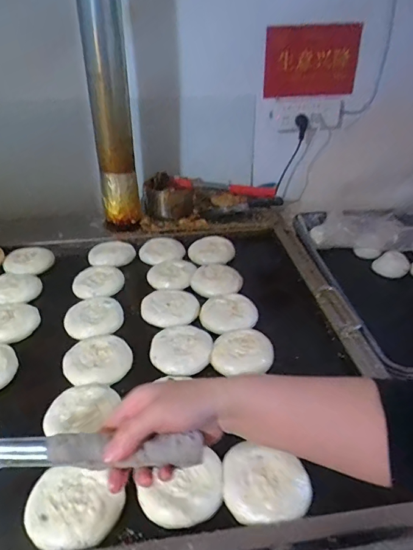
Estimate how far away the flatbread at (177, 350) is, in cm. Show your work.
Opposite edges: (149, 350), (212, 350)
Actual size ≈ 10.2 cm
Size in pixels = 212 - 149 = 63 px
Focal length ≈ 420 px
Depth = focal length * actual size / size in pixels = 420 * 10.2 / 63 = 68.0 cm
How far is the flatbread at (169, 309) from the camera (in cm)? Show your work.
Opposite edges: (140, 310), (200, 307)
Actual size ≈ 11.0 cm
Size in pixels = sqrt((200 - 140)^2 + (310 - 307)^2) = 60 px
Depth = focal length * actual size / size in pixels = 420 * 11.0 / 60 = 77.0 cm
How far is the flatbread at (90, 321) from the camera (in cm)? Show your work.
Opposite edges: (63, 323), (123, 311)
Actual size ≈ 11.0 cm
Size in pixels = sqrt((123 - 63)^2 + (323 - 311)^2) = 61 px
Depth = focal length * actual size / size in pixels = 420 * 11.0 / 61 = 75.7 cm
